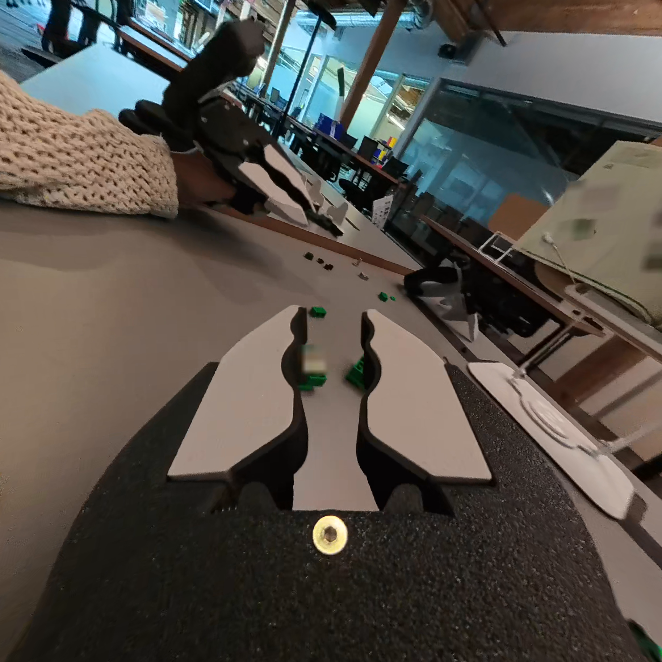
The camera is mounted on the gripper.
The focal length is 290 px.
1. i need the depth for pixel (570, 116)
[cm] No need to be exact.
343
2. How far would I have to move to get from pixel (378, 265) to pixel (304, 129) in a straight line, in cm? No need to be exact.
407
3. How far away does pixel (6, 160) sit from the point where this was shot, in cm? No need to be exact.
21
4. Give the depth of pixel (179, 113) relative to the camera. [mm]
294
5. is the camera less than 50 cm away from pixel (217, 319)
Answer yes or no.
Yes.
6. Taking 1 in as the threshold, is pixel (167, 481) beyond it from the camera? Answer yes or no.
Yes.
